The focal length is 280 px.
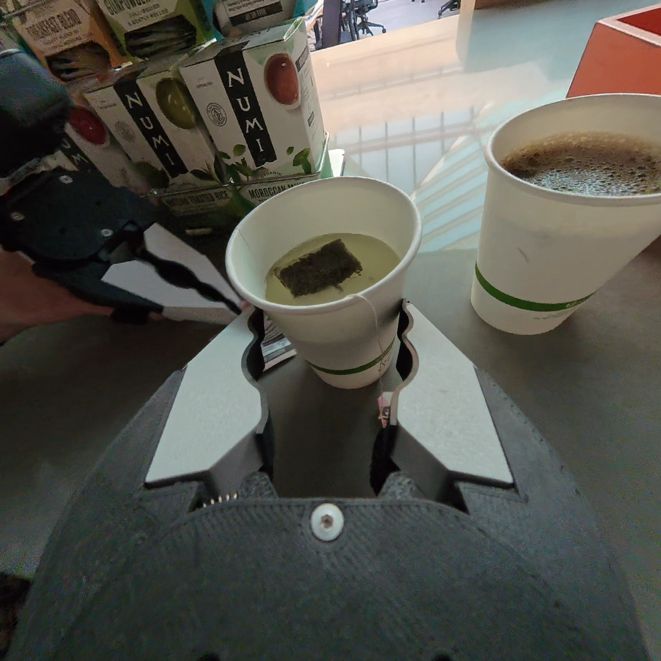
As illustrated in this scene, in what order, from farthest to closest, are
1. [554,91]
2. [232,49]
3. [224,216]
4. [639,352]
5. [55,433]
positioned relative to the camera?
[554,91] > [224,216] > [55,433] > [232,49] > [639,352]

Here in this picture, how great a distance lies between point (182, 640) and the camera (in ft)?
0.12

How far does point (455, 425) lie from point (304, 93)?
262 mm

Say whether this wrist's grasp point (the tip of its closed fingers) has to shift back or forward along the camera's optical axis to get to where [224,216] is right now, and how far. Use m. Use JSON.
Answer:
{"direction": "forward", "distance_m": 0.159}

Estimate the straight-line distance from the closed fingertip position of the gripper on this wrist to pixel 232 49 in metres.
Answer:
0.21

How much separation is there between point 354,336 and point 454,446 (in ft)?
0.21

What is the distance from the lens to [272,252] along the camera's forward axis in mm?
156

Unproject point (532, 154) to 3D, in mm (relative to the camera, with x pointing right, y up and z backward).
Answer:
(113, 98, -154)

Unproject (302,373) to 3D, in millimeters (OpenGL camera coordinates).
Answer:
(-22, -32, -210)

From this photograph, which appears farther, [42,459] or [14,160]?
[42,459]

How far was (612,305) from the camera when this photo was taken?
19.0 cm

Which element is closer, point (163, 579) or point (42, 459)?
point (163, 579)

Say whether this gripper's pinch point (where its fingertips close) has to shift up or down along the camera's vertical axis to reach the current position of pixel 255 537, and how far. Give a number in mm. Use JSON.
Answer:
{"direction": "down", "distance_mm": 50}

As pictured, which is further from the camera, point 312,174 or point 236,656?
point 312,174

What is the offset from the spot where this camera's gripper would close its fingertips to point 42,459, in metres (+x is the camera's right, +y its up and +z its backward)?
(-0.222, -0.114, -0.060)

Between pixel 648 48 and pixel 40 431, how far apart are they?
0.52 meters

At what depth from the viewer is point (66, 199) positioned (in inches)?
7.32

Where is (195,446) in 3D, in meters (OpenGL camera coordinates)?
(-0.032, -0.027, -0.066)

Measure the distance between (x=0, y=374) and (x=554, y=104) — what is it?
491 millimetres

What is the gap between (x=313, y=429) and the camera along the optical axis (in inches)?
7.28

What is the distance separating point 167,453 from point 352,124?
1.709 ft

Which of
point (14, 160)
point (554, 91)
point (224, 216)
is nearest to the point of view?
point (14, 160)

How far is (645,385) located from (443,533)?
19.6 cm

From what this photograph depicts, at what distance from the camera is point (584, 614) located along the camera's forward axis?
0.140 ft

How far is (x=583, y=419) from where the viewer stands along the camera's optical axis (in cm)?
15.7

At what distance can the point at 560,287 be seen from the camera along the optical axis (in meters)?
0.15

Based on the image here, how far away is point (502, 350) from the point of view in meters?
0.19
